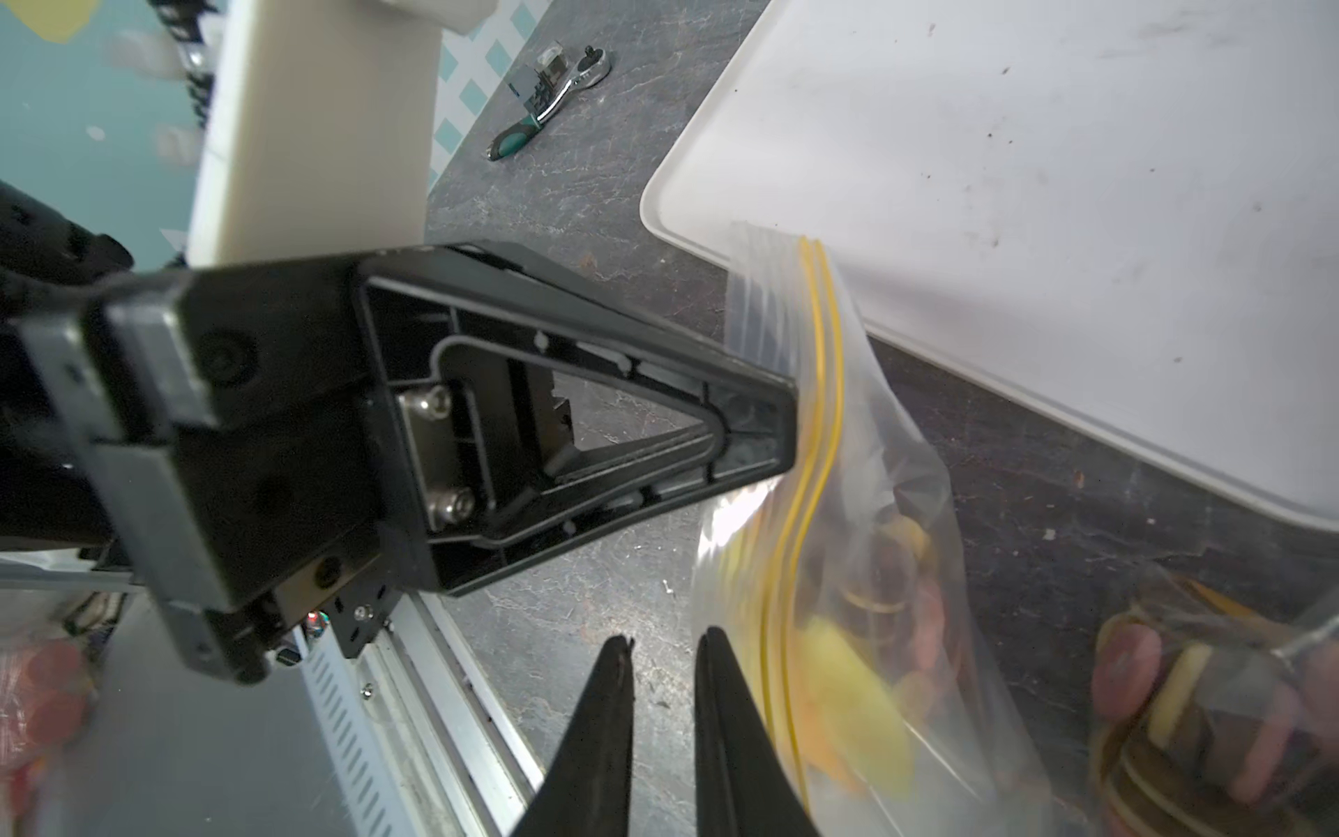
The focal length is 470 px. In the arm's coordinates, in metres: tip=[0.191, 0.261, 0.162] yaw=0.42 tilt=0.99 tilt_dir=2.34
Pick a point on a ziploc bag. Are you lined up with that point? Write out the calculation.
Ziploc bag: pixel (1215, 684)
Where the gripper would land, going straight down: (811, 658)
Error right in the picture: about 0.113 m
Error up in the picture: about -0.002 m
Picture right, in the arm's axes = (cos(yaw), sin(yaw)) = (cos(0.42), sin(0.42)) = (0.913, 0.408)
Picture up, in the arm's axes = (-sin(yaw), cos(yaw)) = (-0.408, 0.913)
Move = error right * picture right + error up * picture up = 0.113 * (0.913, 0.408) + (-0.002) * (-0.408, 0.913) = (0.104, 0.044) m
New position = tip + move = (0.191, 0.261) + (0.104, 0.044) = (0.295, 0.305) m
Length of the move = sqrt(0.104^2 + 0.044^2) = 0.113 m
Lined up (within 0.02 m)? 0.113 >= 0.02, so no
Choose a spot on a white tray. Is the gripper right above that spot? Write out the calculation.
White tray: pixel (1062, 176)
Where the gripper would land, going straight down: (811, 658)
Error right in the picture: about 0.149 m
Error up in the picture: about 0.202 m
Picture right, in the arm's axes = (cos(yaw), sin(yaw)) = (cos(0.42), sin(0.42)) = (0.913, 0.408)
Picture up, in the arm's axes = (-sin(yaw), cos(yaw)) = (-0.408, 0.913)
Move = error right * picture right + error up * picture up = 0.149 * (0.913, 0.408) + 0.202 * (-0.408, 0.913) = (0.054, 0.245) m
New position = tip + move = (0.191, 0.261) + (0.054, 0.245) = (0.245, 0.506) m
Length of the move = sqrt(0.054^2 + 0.245^2) = 0.251 m
Lined up (within 0.02 m)? 0.251 >= 0.02, so no
